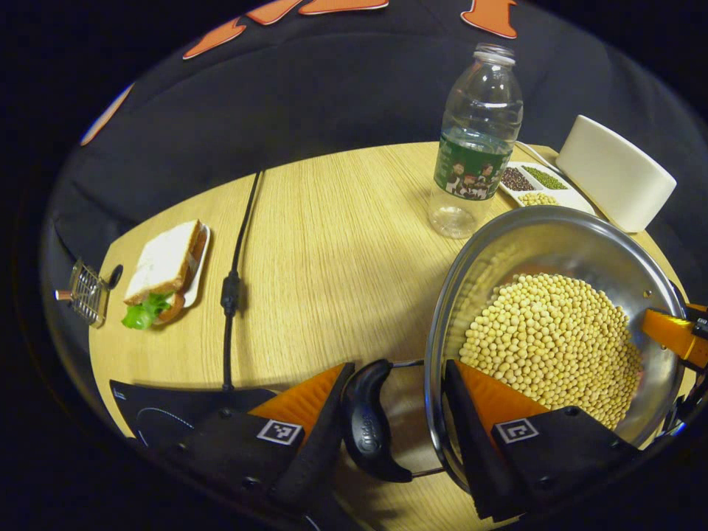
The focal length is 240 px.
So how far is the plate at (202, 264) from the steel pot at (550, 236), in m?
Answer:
0.349
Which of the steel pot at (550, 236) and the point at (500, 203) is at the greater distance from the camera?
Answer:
point at (500, 203)
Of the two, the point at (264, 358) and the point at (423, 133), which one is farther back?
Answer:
point at (423, 133)
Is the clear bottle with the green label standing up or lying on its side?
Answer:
It is standing upright.
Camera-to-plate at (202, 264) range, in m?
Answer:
0.230
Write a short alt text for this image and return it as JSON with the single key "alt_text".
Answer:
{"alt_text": "A gripper at the handle side of a metal pot of pale yellow beans on a wooden table, with a bottle and a sandwich nearby"}
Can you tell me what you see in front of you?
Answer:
I see a light wooden table holding a metal pot of pale yellow beans, a clear bottle with a green label, a sandwich, a sectioned dish of small beans or grains and a white container, with a black cable running across the table and dark fabric behind it.
